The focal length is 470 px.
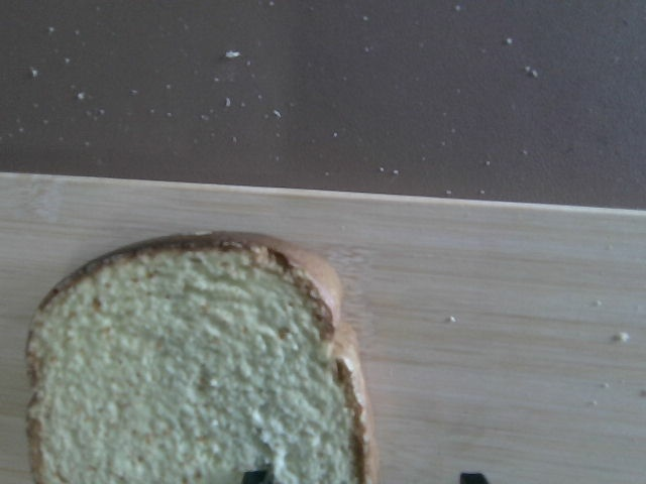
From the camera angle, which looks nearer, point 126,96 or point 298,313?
point 298,313

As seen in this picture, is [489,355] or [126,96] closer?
[489,355]

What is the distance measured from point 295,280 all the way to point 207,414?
5.0 centimetres

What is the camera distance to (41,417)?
0.485 ft

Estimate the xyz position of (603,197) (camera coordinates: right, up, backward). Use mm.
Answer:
(95, 15, -158)

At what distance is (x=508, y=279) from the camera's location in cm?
14.8

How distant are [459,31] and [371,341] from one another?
10.9cm

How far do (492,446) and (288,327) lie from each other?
8.0 cm

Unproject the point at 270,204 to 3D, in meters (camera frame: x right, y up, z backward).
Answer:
(-0.018, 0.012, -0.157)

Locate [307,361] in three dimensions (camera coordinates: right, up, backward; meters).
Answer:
(-0.005, -0.036, -0.139)

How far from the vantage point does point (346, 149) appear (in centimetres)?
16.8

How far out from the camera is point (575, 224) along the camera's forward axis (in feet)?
0.47

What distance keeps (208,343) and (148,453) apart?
0.133ft

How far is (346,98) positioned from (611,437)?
5.61 inches

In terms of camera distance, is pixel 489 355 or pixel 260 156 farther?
pixel 260 156

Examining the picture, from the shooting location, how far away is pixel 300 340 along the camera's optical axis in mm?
139

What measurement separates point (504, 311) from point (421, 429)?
0.05m

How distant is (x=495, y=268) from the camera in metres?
0.15

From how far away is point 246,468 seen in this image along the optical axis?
5.69 inches

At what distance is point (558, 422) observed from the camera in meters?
0.15

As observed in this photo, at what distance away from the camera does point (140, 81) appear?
0.17 m
